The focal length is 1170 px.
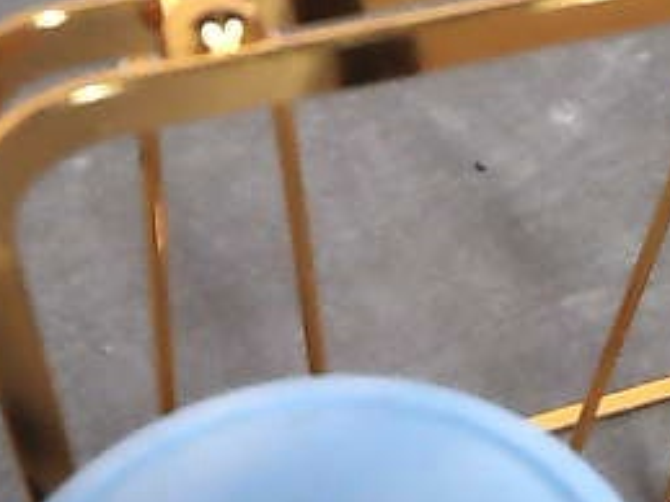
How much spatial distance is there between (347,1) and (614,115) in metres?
0.282

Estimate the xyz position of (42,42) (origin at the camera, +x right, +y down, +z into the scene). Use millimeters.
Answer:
(-33, -23, 136)

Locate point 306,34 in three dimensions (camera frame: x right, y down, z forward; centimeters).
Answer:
(-0.3, -2.3, 12.9)

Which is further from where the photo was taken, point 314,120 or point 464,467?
point 314,120

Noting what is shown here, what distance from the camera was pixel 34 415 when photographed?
13.6 centimetres

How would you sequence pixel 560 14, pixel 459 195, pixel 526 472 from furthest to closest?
1. pixel 459 195
2. pixel 560 14
3. pixel 526 472

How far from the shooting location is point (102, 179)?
15.27 inches

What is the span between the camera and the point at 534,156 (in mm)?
394

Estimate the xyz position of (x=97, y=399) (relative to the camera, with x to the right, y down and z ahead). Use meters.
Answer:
(-0.065, 0.040, 0.318)

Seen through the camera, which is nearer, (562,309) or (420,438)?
(420,438)

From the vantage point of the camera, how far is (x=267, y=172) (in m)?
0.391

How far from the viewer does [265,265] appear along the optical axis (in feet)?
1.172

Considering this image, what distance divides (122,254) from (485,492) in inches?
10.87

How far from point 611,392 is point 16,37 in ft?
0.729

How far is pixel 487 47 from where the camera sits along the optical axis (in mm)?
135

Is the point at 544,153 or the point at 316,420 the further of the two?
the point at 544,153

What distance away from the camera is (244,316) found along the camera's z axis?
13.42 inches

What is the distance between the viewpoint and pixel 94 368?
1.072ft

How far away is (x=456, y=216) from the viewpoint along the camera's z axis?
372 millimetres

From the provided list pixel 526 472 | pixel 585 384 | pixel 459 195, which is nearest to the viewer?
pixel 526 472

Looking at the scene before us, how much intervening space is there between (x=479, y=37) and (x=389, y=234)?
233 mm

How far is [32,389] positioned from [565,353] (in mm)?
218

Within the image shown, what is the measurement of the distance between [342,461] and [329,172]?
293 mm
